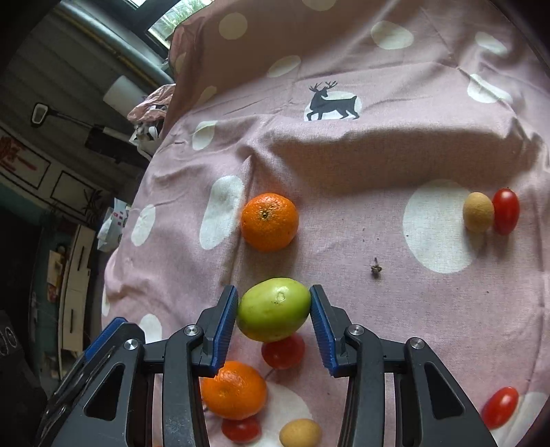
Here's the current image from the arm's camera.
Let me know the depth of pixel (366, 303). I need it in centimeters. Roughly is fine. 12 centimeters
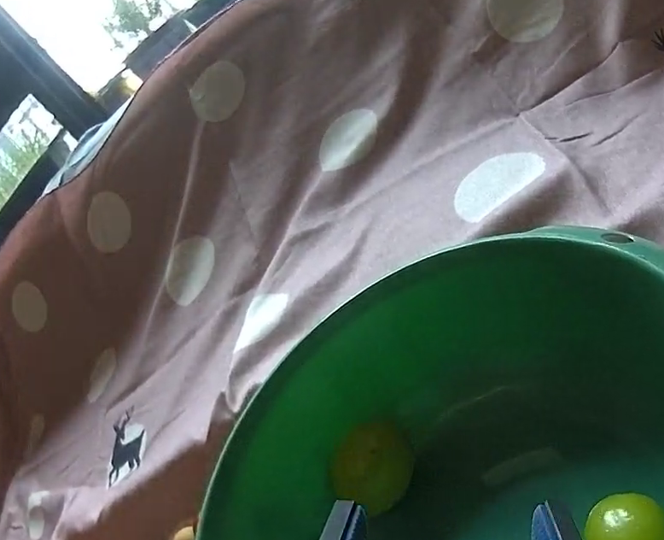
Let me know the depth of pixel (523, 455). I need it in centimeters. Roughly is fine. 20 centimeters
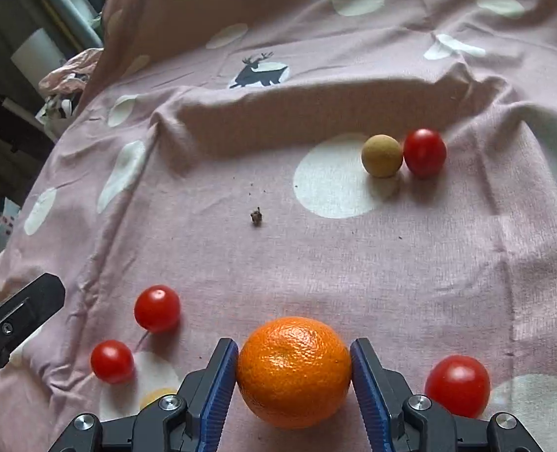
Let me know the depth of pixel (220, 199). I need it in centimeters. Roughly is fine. 21 centimeters
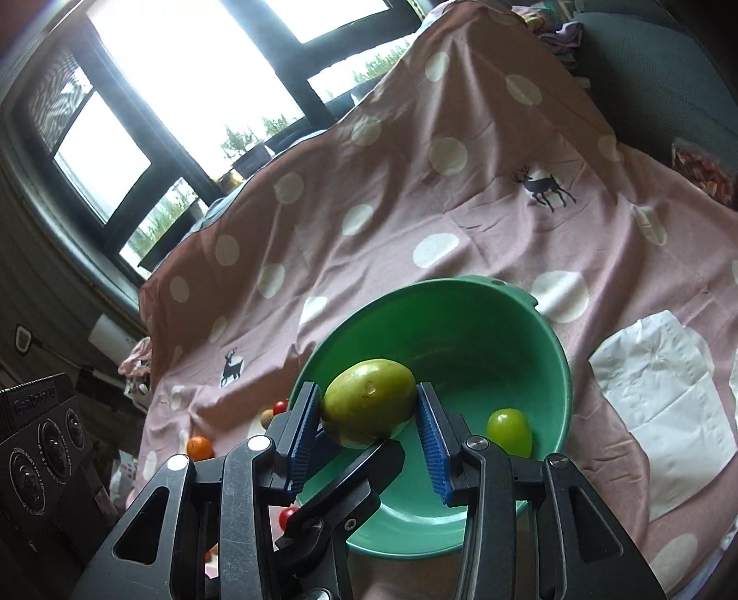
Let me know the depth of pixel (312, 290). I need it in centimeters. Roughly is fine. 44 centimeters
